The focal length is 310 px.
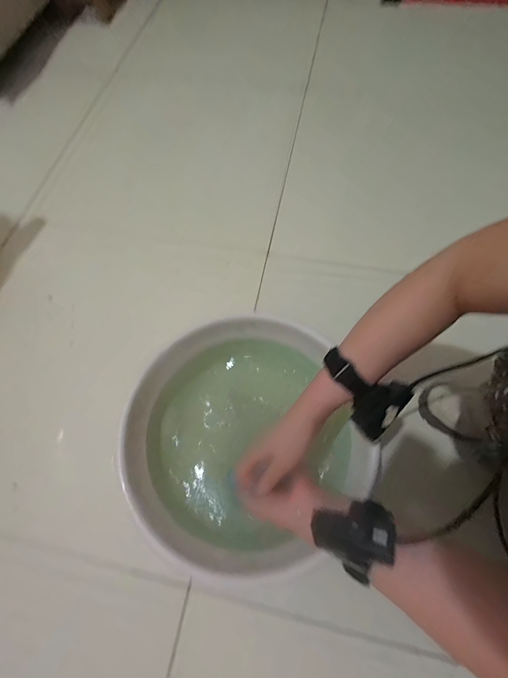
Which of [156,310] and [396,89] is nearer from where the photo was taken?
[156,310]

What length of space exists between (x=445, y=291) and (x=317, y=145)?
3.027 feet

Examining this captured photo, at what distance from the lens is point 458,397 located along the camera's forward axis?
490 millimetres

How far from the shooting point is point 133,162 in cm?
78.3

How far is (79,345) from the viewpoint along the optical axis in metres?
0.642

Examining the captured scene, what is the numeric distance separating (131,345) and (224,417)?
32.0cm

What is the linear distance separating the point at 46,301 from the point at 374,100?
44.39 inches

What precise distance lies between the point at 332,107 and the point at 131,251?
795mm

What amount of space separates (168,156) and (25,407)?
672 mm

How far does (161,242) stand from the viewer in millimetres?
805

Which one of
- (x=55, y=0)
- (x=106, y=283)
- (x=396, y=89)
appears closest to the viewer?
(x=106, y=283)

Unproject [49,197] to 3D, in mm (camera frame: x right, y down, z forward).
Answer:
(-499, -344, 768)

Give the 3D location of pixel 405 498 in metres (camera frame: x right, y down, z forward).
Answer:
(0.230, 0.242, 0.476)

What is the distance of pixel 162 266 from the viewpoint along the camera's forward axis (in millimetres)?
798

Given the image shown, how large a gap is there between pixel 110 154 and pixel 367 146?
31.40 inches

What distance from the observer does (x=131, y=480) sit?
1.285 feet

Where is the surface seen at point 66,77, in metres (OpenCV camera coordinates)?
(-0.737, -1.025, 1.236)

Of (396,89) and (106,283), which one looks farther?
(396,89)

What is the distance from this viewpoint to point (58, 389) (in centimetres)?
60.2

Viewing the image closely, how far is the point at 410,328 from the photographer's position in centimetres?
31.1

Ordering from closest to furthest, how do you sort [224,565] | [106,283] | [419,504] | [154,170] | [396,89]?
[224,565] → [419,504] → [106,283] → [154,170] → [396,89]

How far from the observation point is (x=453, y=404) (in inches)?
19.45
